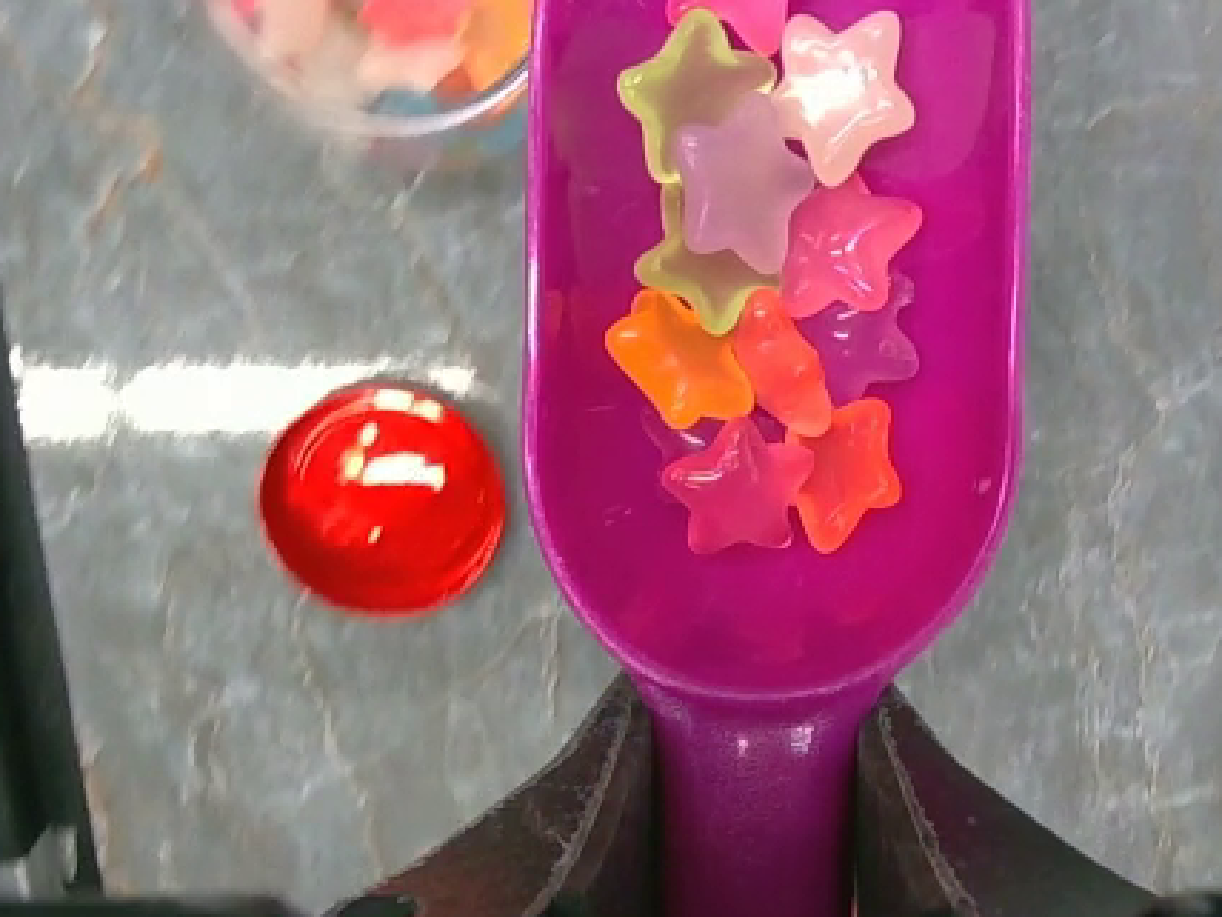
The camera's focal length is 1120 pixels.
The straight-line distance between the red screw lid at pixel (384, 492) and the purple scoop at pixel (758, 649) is 223 millimeters.
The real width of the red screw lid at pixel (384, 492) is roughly 65 millimeters.
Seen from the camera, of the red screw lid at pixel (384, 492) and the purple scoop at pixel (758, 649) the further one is the red screw lid.
